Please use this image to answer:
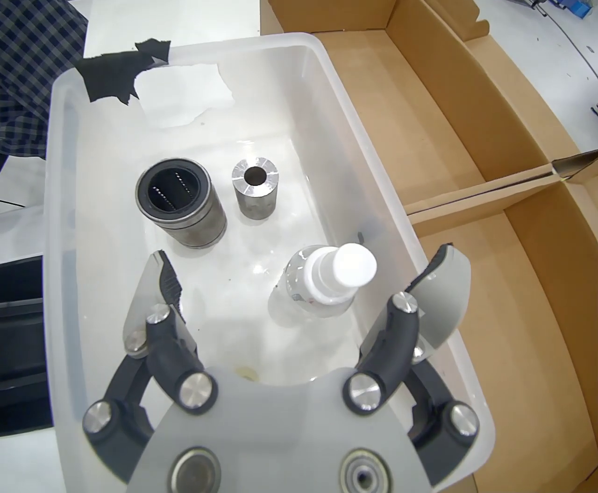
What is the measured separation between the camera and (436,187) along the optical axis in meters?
0.251

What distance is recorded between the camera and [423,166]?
258 millimetres

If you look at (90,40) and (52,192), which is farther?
(90,40)

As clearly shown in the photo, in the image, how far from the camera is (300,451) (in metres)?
0.047

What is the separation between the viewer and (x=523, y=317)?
215 millimetres

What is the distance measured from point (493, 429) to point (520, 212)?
246 mm

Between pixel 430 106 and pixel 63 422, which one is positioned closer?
pixel 63 422

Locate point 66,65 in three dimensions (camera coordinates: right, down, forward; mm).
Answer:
(-388, -304, 353)

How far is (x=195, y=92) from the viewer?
179mm

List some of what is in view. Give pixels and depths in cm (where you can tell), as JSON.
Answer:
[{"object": "bearing", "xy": [179, 208]}, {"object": "bushing", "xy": [255, 188], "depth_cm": 17.7}, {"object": "bin", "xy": [60, 225], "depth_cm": 11.8}, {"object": "bottle", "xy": [327, 279]}]

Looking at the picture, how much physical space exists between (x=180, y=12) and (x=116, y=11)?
0.325 feet

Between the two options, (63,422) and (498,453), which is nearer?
(63,422)

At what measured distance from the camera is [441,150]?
0.268m

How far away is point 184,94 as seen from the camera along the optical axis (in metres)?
0.178

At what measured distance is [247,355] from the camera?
0.615ft

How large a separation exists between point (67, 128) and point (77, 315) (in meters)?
0.120

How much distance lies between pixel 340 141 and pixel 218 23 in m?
0.318

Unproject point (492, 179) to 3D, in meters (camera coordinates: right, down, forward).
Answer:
(0.246, -0.071, 0.252)
